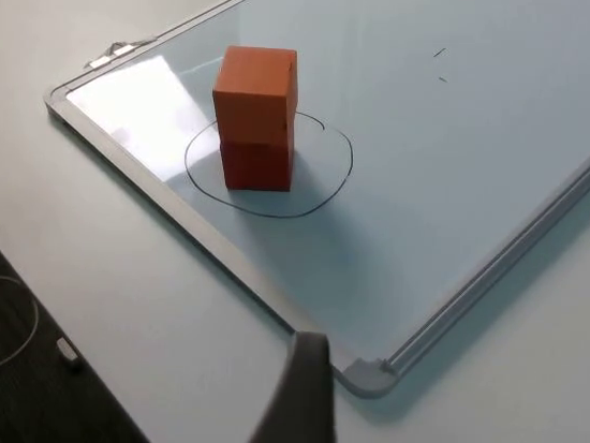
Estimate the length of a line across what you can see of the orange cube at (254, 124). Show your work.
Real size ≈ 10.7 cm
Edge pixels: (254, 47), (254, 190)
Size in pixels = 190 − 47 = 143 px
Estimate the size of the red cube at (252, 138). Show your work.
Real size ≈ 10.7 cm
Edge pixels: (250, 189), (257, 47)
Size in pixels = √((257 − 250)² + (189 − 47)²) = 142 px
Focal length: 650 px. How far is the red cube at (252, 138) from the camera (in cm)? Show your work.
Distance = focal length × real size / size in pixels = 650 × 10.7 / 142 = 49.0 cm
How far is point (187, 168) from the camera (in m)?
0.527
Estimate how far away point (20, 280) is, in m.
0.468
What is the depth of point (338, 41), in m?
0.632
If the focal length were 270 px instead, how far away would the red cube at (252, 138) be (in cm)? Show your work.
Distance = focal length × real size / size in pixels = 270 × 10.7 / 142 = 20.3 cm
